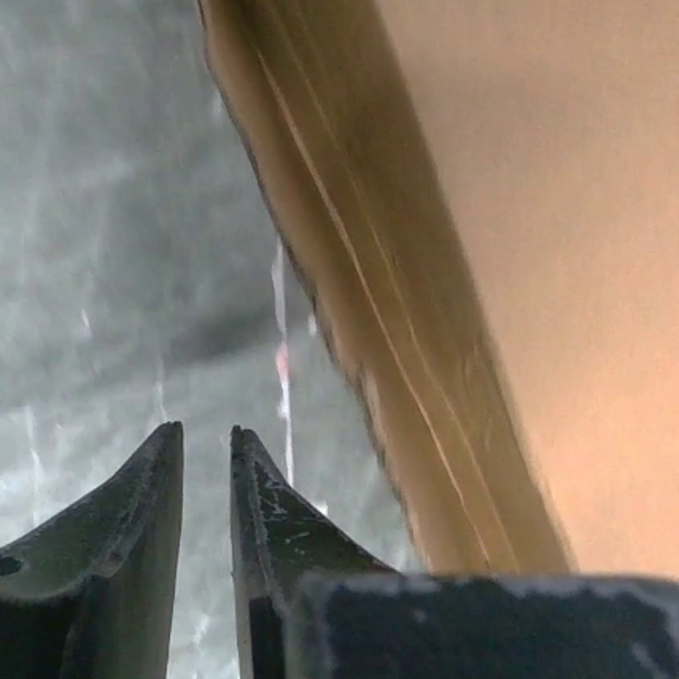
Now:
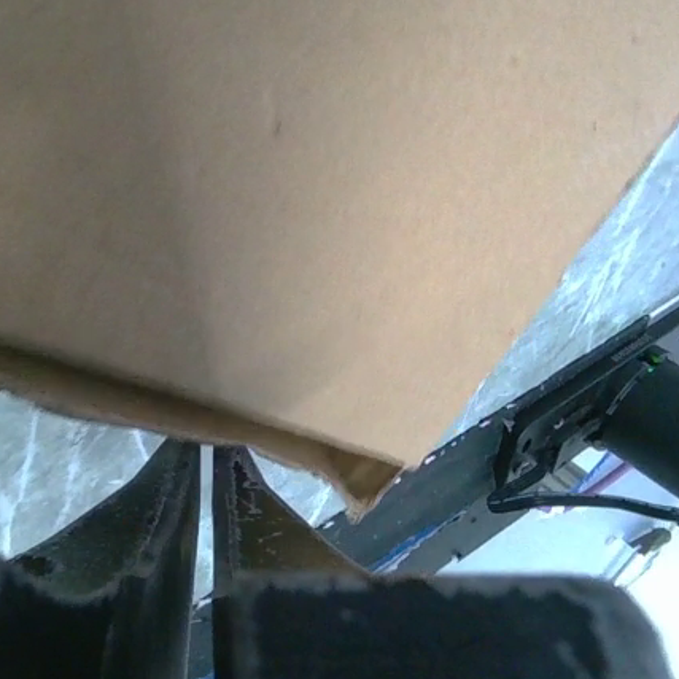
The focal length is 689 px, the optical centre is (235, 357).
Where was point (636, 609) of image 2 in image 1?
on the gripper
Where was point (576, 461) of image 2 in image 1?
out of view
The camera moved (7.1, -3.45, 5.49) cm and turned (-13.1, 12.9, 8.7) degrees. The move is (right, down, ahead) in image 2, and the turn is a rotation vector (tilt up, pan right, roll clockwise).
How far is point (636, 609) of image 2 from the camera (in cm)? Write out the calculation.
Match in image 1: it moves with the camera, so can't triangulate
Depth by eye ≈ 3.3 cm
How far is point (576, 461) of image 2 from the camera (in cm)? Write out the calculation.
Match in image 1: out of view, so can't triangulate
Depth by eye ≈ 41.5 cm
